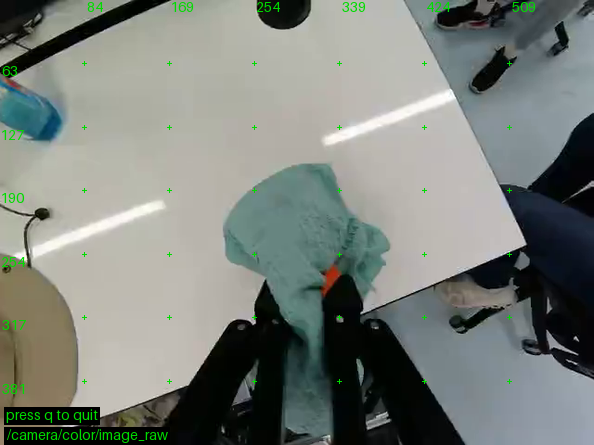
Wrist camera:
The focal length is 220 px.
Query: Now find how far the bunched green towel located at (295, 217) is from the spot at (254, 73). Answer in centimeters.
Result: 34.4 cm
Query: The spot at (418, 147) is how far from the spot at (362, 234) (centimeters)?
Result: 27.2 cm
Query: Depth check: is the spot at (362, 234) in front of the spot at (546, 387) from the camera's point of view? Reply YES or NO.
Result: YES
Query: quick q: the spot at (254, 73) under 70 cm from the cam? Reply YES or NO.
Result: YES
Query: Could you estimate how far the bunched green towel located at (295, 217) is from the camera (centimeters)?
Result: 12.1 cm
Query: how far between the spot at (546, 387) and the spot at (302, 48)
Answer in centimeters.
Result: 172.7 cm
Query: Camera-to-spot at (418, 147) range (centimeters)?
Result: 33.5 cm
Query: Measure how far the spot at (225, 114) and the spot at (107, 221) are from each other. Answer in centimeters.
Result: 24.6 cm
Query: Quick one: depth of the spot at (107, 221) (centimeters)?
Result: 33.7 cm
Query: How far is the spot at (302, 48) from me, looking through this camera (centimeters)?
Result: 35.4 cm
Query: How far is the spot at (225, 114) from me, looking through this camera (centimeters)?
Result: 34.8 cm
